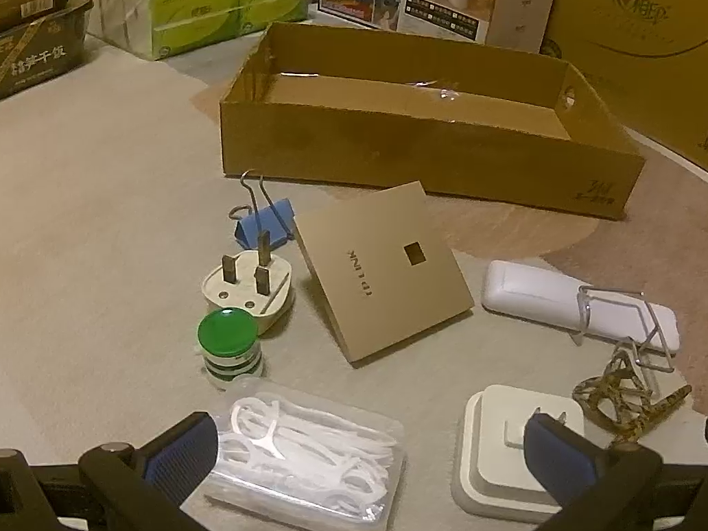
the green lid measured width - 1.2 in
foreground pick, the shallow cardboard box located at (349, 114) vs the green lid - The green lid
measured depth of the blue binder clip located at (276, 213) - 13.0 in
